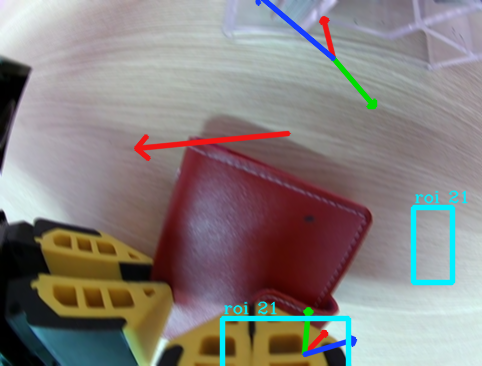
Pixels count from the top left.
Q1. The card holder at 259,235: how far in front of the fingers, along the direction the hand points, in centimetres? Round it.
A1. 2 cm

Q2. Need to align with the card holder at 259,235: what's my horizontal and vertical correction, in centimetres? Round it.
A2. 0 cm right and 3 cm up

